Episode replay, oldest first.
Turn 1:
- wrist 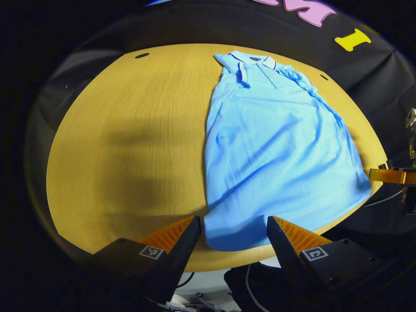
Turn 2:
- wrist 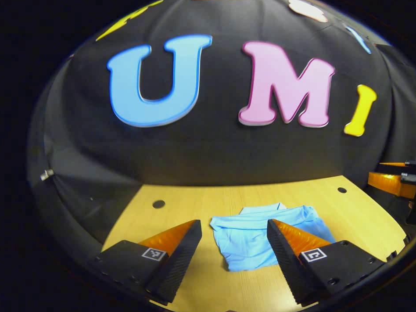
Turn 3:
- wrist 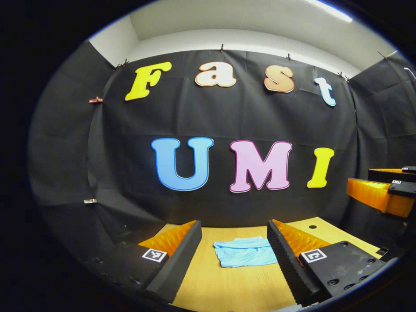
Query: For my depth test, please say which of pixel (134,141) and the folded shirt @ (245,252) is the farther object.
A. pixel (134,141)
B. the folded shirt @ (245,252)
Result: A
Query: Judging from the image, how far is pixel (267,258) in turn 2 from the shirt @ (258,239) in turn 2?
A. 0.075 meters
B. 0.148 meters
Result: A
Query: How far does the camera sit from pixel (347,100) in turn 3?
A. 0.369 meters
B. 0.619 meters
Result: B
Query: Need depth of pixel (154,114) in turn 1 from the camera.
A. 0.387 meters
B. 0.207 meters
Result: B
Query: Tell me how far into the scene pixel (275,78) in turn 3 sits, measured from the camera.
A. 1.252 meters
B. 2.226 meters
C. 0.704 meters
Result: C
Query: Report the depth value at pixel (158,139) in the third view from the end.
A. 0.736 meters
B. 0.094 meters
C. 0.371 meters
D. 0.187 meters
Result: D
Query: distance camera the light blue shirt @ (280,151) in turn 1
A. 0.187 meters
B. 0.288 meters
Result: A
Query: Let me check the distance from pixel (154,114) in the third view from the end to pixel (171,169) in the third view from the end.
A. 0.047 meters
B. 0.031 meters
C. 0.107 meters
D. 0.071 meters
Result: C
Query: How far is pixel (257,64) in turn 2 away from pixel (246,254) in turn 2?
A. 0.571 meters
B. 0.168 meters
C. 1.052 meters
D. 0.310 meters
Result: A
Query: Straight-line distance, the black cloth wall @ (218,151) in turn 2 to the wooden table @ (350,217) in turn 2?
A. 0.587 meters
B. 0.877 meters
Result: A
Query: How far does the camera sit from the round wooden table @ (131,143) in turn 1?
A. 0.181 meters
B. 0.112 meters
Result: A
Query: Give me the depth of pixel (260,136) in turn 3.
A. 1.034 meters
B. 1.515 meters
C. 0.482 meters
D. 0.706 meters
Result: D
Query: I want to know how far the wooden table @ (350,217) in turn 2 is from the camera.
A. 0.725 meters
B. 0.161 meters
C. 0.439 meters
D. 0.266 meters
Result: D
